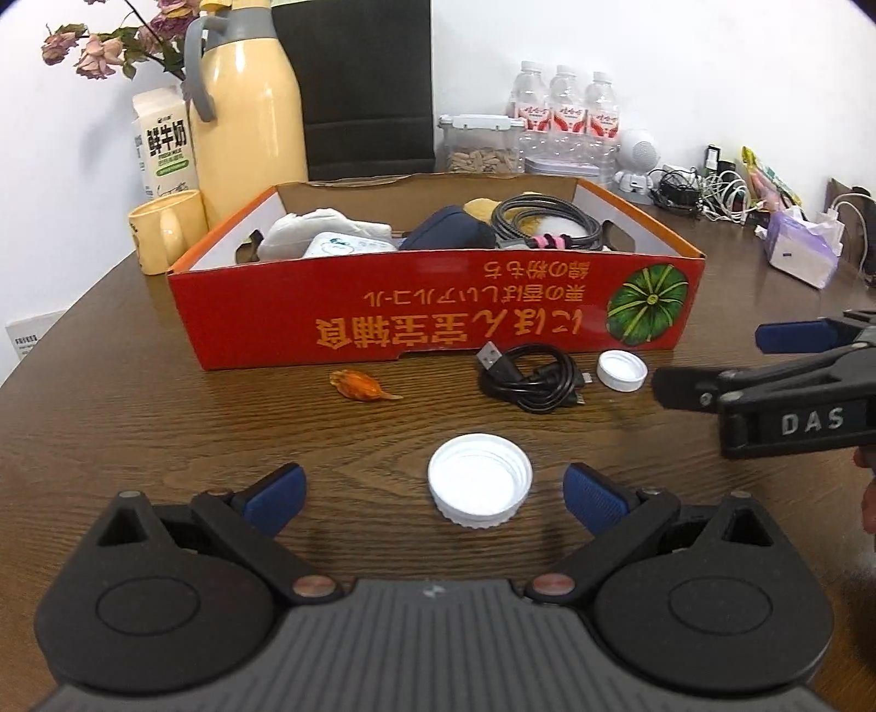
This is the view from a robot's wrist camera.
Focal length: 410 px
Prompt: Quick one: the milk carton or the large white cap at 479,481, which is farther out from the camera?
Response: the milk carton

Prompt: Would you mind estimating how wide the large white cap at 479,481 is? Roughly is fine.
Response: roughly 4 centimetres

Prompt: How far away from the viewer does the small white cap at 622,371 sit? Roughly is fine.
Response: roughly 22 centimetres

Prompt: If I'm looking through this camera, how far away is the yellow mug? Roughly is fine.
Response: roughly 33 centimetres

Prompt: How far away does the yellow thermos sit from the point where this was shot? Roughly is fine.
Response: roughly 35 centimetres

